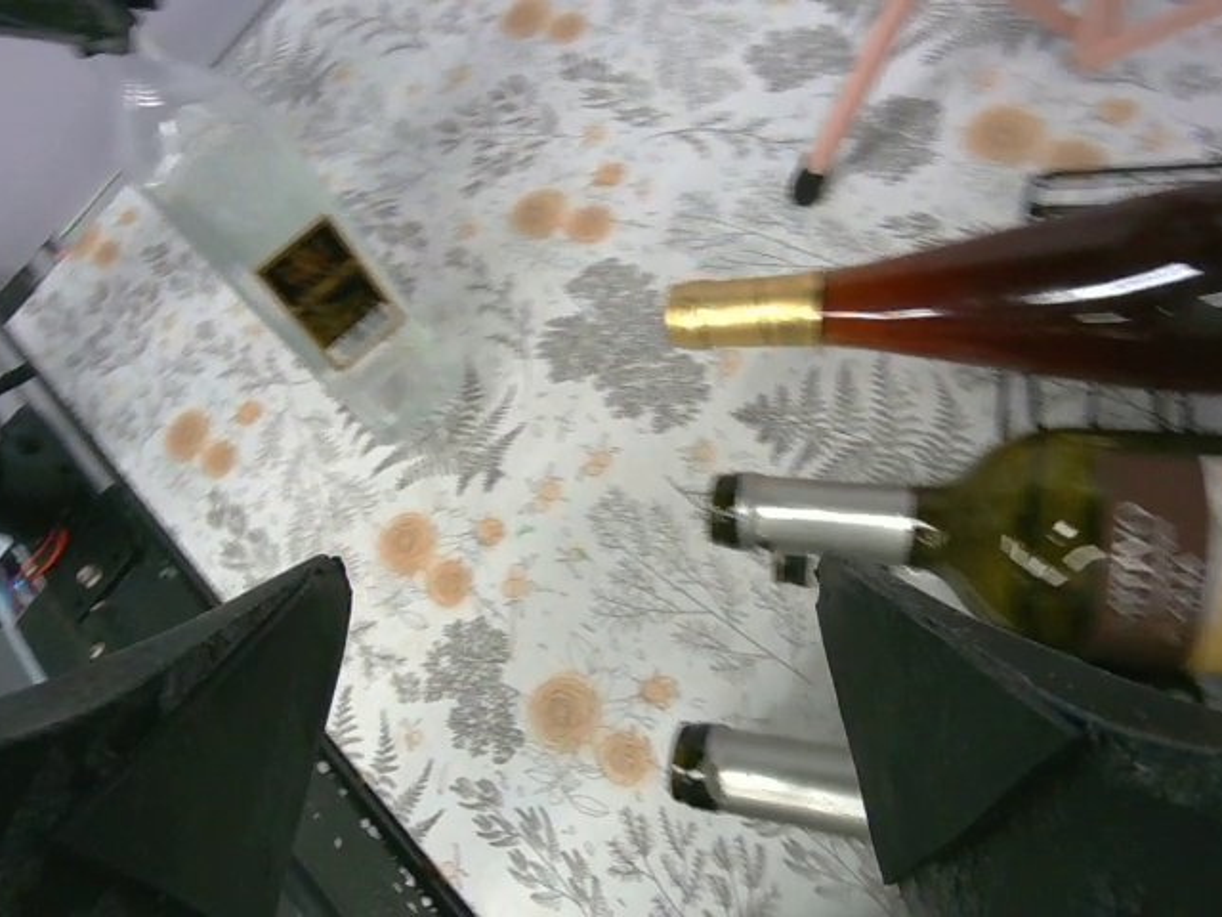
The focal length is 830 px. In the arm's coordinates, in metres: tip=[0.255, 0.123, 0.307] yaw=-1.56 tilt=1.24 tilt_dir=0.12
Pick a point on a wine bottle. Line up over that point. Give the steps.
Wine bottle: at (1200, 287)
Where the gripper would land: (780, 697)
Error right in the image ≈ 0.159 m
Error up in the image ≈ 0.106 m
Image right, in the arm's axes = (cos(yaw), sin(yaw)) = (cos(-1.56), sin(-1.56)) = (0.011, -1.000)
Image up, in the arm's axes = (-sin(yaw), cos(yaw)) = (1.000, 0.011)
Move = error right * image right + error up * image up = 0.159 * (0.011, -1.000) + 0.106 * (1.000, 0.011) = (0.108, -0.158) m
New position = tip + move = (0.255, 0.123) + (0.108, -0.158) = (0.363, -0.035) m
Length of the move = sqrt(0.108^2 + (-0.158)^2) = 0.191 m
Lined up before the move (within 0.02 m)? 0.191 >= 0.02, so no
